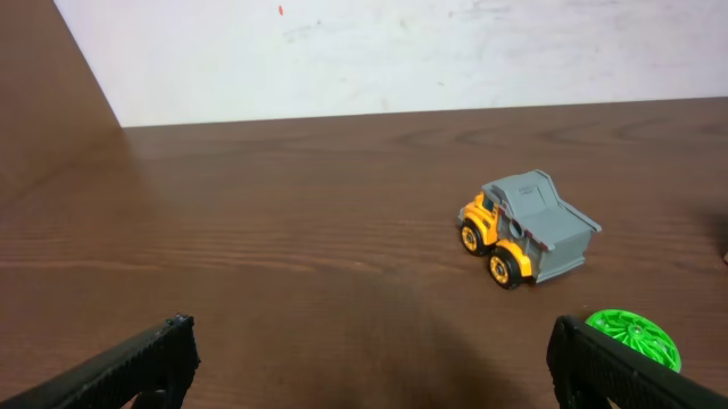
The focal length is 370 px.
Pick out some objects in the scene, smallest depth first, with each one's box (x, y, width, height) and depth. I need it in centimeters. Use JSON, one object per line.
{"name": "green plastic wheel", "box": [587, 309, 94, 64], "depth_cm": 23.0}
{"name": "toy dump truck", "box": [458, 170, 144, 120], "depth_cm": 26.7}

